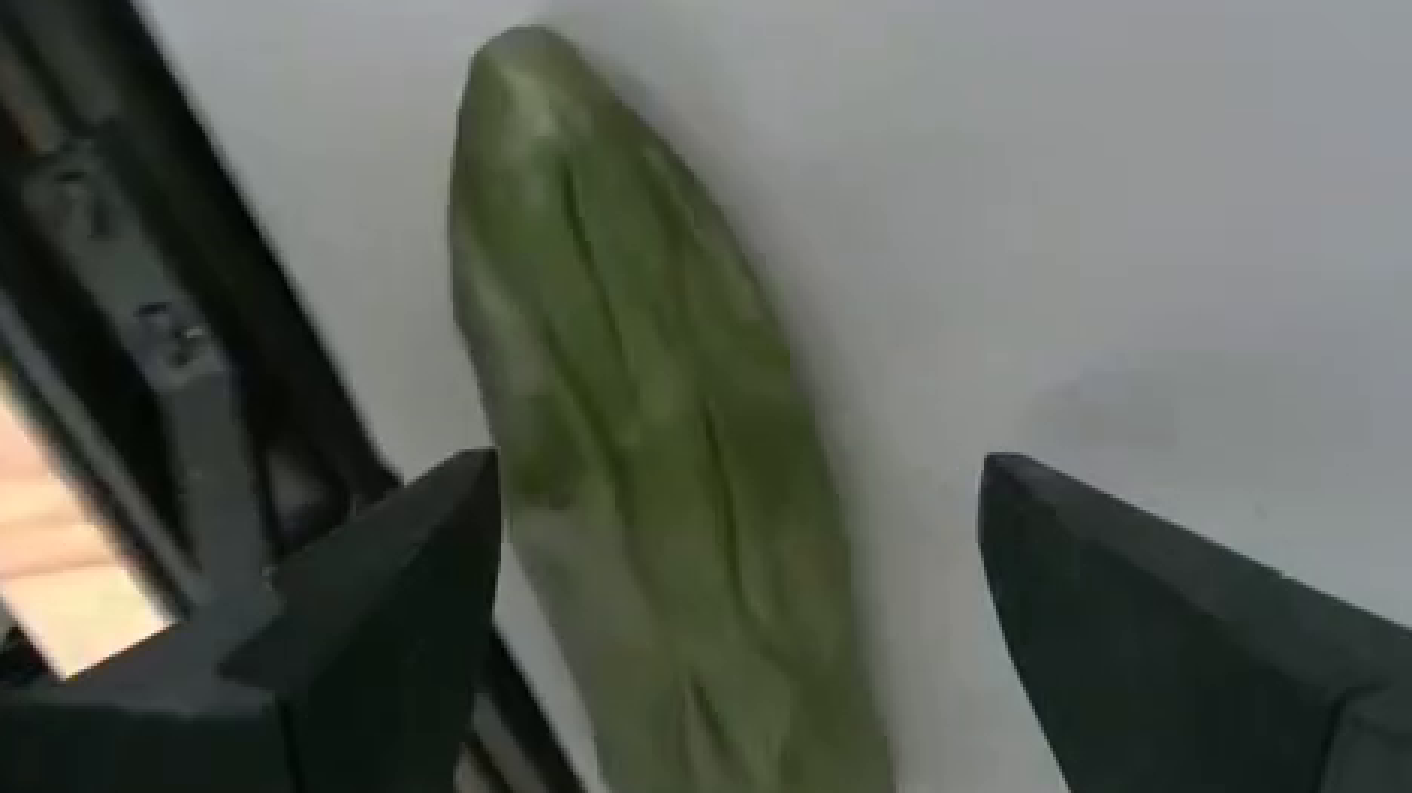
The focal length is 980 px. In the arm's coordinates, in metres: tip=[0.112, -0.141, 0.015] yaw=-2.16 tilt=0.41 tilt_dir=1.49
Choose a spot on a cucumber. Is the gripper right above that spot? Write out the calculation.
Cucumber: at (647, 465)
Where the gripper would land: (769, 439)
Error right in the picture ≈ -0.013 m
Error up in the picture ≈ -0.002 m
Picture right, in the arm's axes = (cos(yaw), sin(yaw)) = (cos(-2.16), sin(-2.16)) = (-0.556, -0.831)
Picture up, in the arm's axes = (-sin(yaw), cos(yaw)) = (0.831, -0.556)
Move = error right × picture right + error up × picture up = -0.013 × (-0.556, -0.831) + (-0.002) × (0.831, -0.556) = (0.006, 0.012) m
Target = tip + move = (0.112, -0.141) + (0.006, 0.012) = (0.118, -0.129) m
Length of the move = √(0.006² + 0.012²) = 0.013 m
Lined up (within 0.02 m)? 0.013 < 0.02, so yes
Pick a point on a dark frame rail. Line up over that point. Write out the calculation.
Dark frame rail: at (134, 315)
Where the gripper would land: (769, 439)
Error right in the picture ≈ -0.103 m
Error up in the picture ≈ -0.004 m
Picture right, in the arm's axes = (cos(yaw), sin(yaw)) = (cos(-2.16), sin(-2.16)) = (-0.556, -0.831)
Picture up, in the arm's axes = (-sin(yaw), cos(yaw)) = (0.831, -0.556)
Move = error right × picture right + error up × picture up = -0.103 × (-0.556, -0.831) + (-0.004) × (0.831, -0.556) = (0.054, 0.088) m
Target = tip + move = (0.112, -0.141) + (0.054, 0.088) = (0.166, -0.053) m
Length of the move = √(0.054² + 0.088²) = 0.103 m
Lined up already (within 0.02 m)? 0.103 ≥ 0.02, so no
